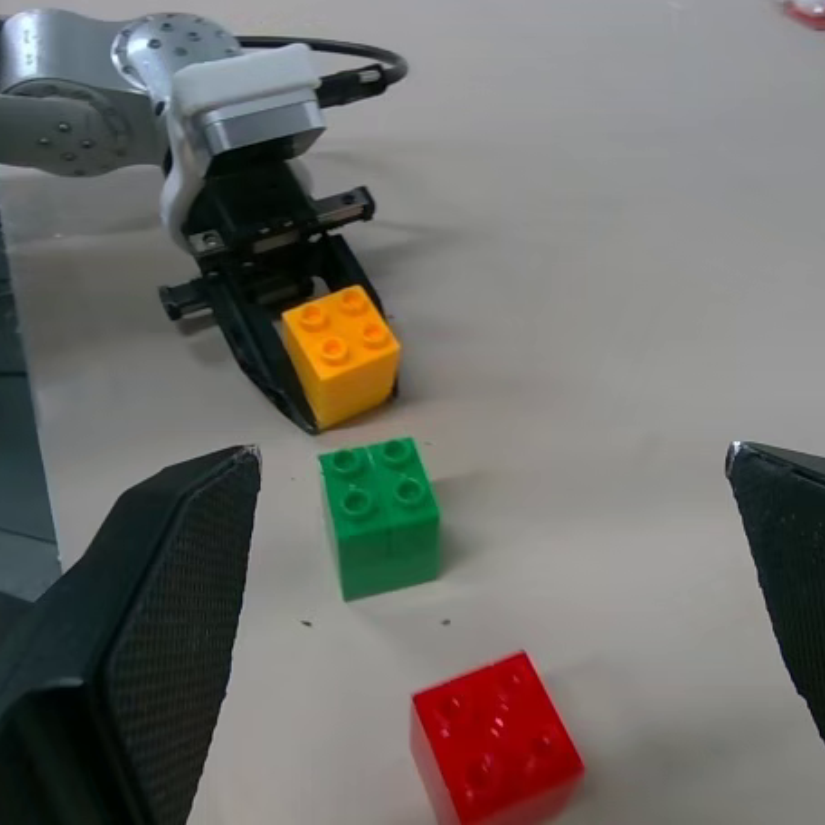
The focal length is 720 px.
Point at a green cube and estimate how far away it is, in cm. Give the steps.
Location: (377, 489)
Edge pixels: (369, 446), (397, 586)
Span in pixels = √((397 - 369)² + (586 - 446)²) = 143 px
Real span ≈ 4.4 cm
Depth = focal length · real span / span in pixels = 720 · 4.4 / 143 = 22.2 cm
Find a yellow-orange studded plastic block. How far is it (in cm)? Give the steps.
Location: (341, 344)
Edge pixels: (323, 298), (368, 410)
Span in pixels = √((368 - 323)² + (410 - 298)²) = 121 px
Real span ≈ 4.5 cm
Depth = focal length · real span / span in pixels = 720 · 4.5 / 121 = 26.8 cm
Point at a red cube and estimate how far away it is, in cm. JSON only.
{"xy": [494, 753], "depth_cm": 16.6}
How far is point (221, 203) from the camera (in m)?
0.27
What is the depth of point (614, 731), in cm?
19.6
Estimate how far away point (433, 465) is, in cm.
25.9
